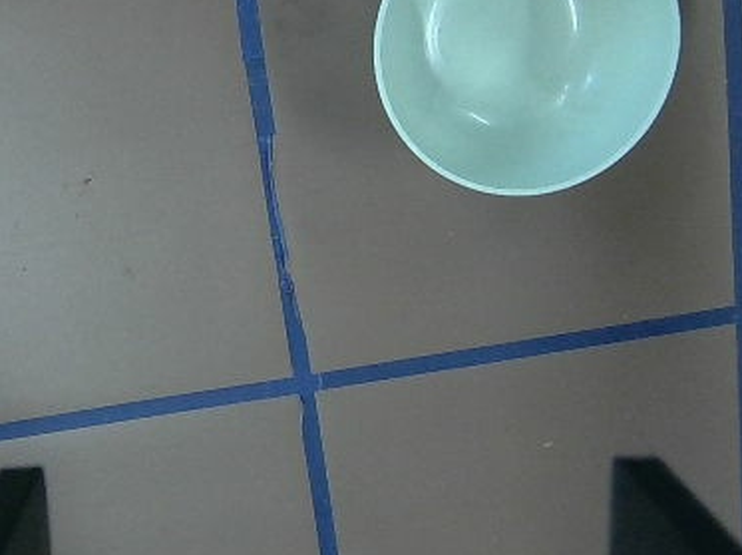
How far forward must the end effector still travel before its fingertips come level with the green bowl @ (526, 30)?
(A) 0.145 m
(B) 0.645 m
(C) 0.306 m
(C)
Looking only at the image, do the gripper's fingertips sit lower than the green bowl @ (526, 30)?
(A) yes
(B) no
(A)
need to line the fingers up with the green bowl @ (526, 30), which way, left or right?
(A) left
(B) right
(B)
